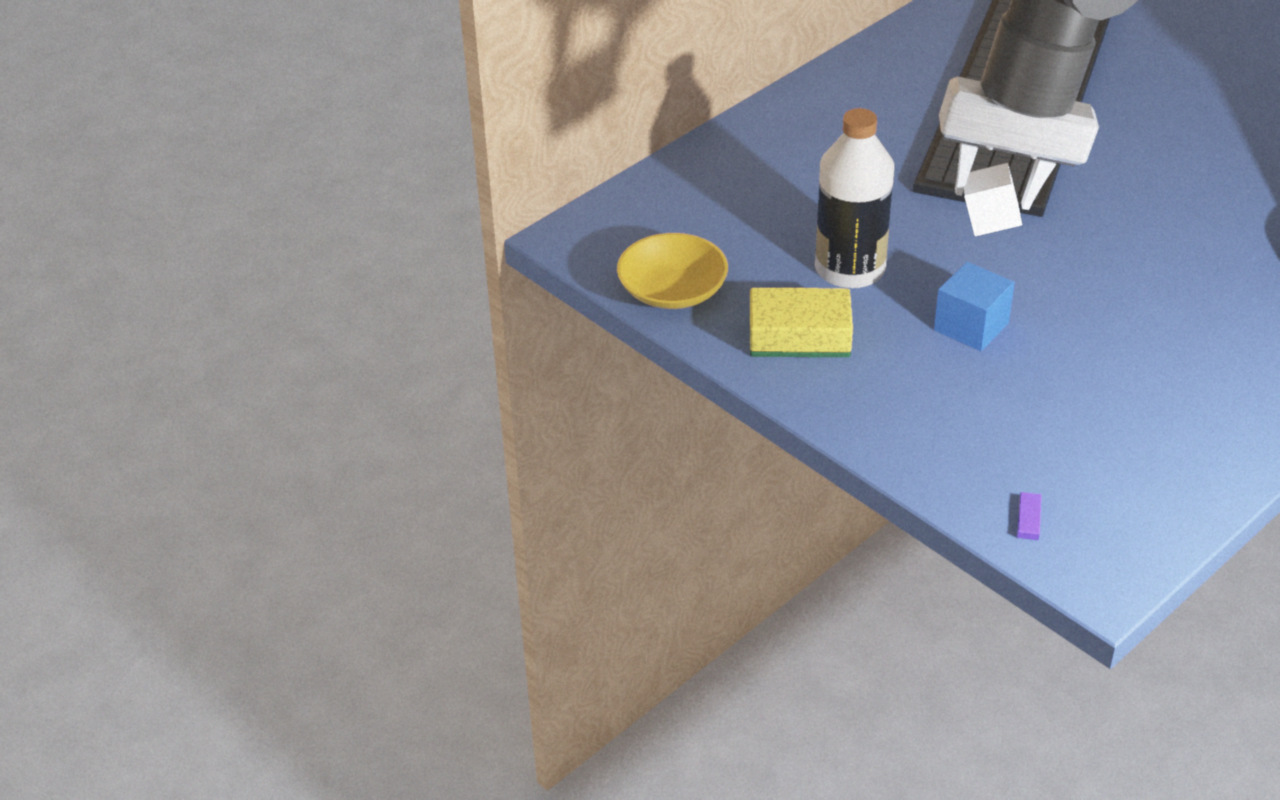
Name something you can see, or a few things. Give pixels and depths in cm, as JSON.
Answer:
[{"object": "block", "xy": [991, 199], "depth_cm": 146.2}, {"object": "bottle", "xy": [854, 204], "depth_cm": 172.6}]

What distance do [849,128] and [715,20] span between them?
28.9cm

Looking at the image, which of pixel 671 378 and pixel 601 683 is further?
pixel 601 683

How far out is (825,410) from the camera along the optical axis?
1.67 metres

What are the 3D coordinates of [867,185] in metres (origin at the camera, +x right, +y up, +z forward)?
(0.204, 0.192, 1.712)

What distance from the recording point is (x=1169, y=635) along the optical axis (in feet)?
8.62

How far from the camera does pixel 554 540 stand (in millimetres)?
2183

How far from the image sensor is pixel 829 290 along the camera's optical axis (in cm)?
173.6

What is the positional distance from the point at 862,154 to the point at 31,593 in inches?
61.47

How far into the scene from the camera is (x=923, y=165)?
1.91 meters

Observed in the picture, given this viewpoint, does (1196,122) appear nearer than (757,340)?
No

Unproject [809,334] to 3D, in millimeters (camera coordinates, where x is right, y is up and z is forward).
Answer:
(151, 58, 1702)

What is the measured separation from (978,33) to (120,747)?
143.3 cm

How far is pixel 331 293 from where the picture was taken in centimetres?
320.7

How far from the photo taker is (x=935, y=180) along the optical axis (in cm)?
188.8

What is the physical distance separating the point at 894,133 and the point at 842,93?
0.09 meters

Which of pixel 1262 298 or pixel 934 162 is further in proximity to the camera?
pixel 934 162

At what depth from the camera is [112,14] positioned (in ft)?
12.71
